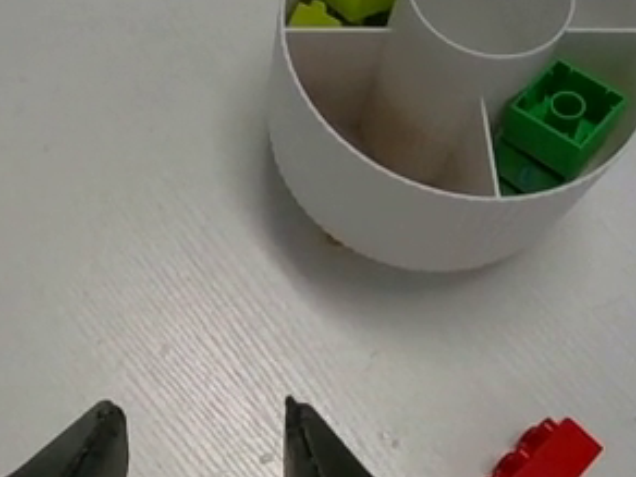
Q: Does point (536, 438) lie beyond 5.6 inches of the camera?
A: Yes
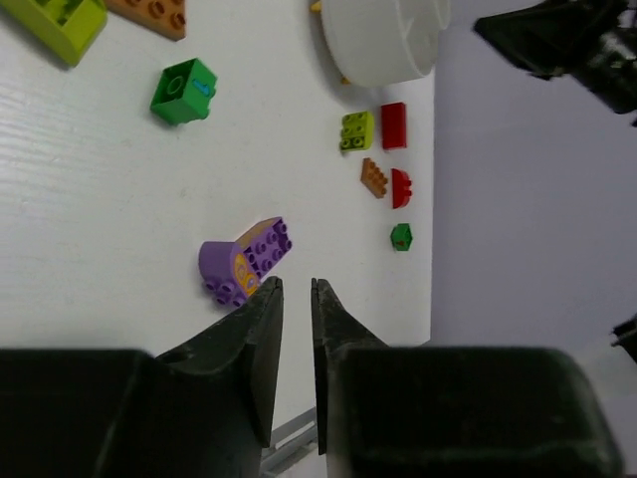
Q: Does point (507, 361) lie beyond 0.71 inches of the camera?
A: Yes
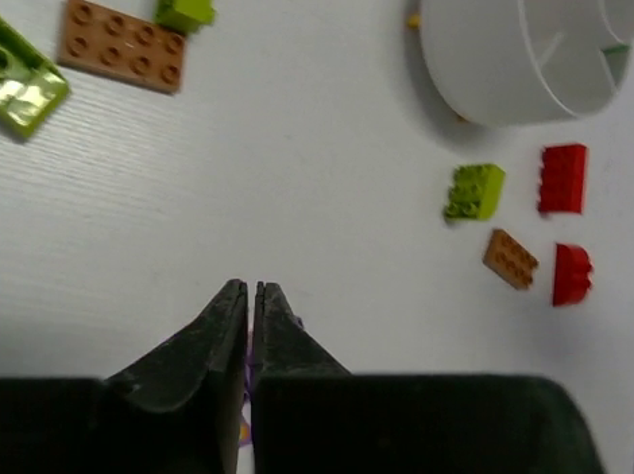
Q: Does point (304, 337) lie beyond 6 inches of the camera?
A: No
